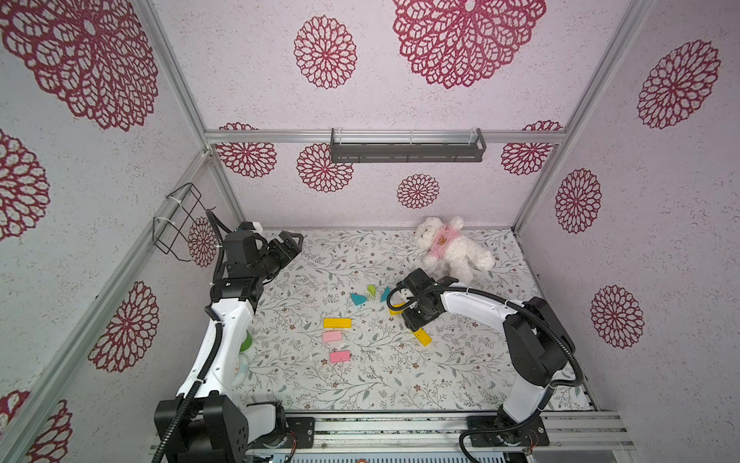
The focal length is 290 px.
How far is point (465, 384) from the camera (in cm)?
83.8
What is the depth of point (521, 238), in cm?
126.8
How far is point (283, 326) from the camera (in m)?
0.957
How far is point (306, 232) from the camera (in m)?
1.229
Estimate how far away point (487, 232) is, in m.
1.231
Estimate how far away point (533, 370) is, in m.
0.491
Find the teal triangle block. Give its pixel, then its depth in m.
(359, 299), 1.022 m
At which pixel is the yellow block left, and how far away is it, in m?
(330, 323), 0.955 m
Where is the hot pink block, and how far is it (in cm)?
(345, 357), 88.0 cm
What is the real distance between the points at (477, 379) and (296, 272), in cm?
71.3
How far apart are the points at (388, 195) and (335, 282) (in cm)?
41.0
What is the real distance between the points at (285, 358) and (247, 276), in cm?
40.2
